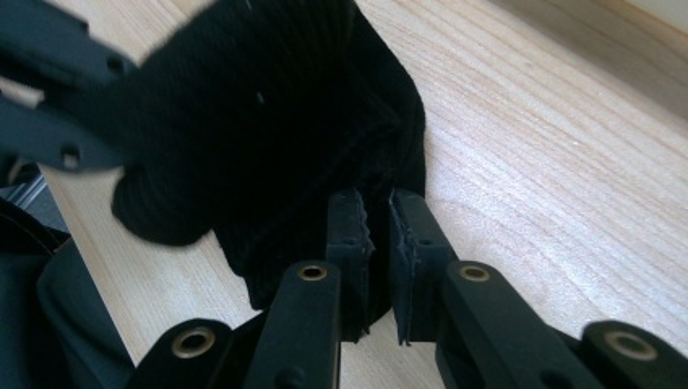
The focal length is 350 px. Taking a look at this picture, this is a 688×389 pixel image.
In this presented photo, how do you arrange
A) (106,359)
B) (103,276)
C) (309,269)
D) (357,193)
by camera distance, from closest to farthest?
1. (309,269)
2. (357,193)
3. (103,276)
4. (106,359)

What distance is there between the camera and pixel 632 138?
0.357 feet

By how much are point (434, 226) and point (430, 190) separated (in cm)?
5.1

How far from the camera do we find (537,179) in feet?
0.376

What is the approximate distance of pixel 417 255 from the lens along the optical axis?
6.7 cm

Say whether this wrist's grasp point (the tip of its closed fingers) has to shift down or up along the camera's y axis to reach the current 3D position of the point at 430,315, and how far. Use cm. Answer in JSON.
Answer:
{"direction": "down", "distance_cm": 1.8}

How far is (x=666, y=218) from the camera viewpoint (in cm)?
10.1

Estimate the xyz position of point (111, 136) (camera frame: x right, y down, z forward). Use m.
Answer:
(-0.041, -0.010, 0.062)

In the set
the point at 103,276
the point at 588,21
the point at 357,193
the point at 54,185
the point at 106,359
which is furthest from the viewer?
the point at 106,359

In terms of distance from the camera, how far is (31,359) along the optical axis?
0.213 metres

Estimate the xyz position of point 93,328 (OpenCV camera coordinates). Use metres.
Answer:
(-0.158, 0.085, 0.222)

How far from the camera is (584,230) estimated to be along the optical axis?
0.107 metres

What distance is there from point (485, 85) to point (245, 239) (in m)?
0.099

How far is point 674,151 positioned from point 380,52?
3.64 inches

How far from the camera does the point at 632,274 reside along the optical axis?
10.1cm

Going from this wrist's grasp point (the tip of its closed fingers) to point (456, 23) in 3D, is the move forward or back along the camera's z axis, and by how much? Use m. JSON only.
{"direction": "forward", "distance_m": 0.025}

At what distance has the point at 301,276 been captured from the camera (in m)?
0.060

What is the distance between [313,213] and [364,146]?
0.021 meters

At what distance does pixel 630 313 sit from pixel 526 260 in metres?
0.029

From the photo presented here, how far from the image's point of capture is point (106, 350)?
21.5 cm

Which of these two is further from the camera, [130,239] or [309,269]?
[130,239]

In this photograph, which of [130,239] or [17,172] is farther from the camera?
[130,239]

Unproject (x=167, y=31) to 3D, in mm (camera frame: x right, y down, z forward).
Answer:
(-95, -88, 190)

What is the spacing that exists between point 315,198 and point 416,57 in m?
0.082

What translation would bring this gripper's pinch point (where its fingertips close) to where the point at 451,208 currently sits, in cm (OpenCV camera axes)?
(2.8, -0.2, 0.8)

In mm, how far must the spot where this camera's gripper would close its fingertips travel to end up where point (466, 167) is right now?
39

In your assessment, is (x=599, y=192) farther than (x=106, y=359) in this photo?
No
